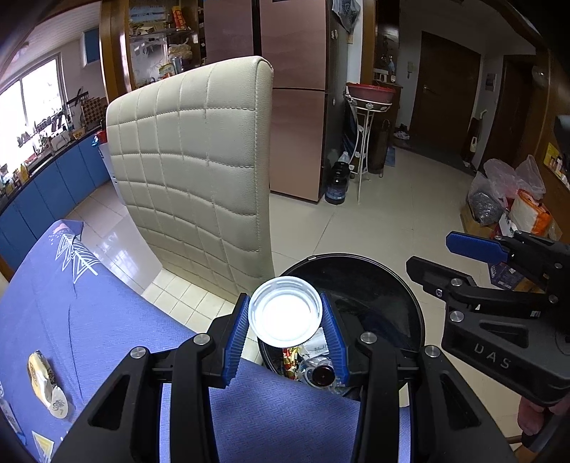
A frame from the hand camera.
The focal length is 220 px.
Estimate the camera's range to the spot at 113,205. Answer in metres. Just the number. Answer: 1.73
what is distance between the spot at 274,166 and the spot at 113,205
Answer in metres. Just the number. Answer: 1.72
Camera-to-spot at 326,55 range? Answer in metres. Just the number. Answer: 0.82
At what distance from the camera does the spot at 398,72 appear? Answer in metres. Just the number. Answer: 2.28
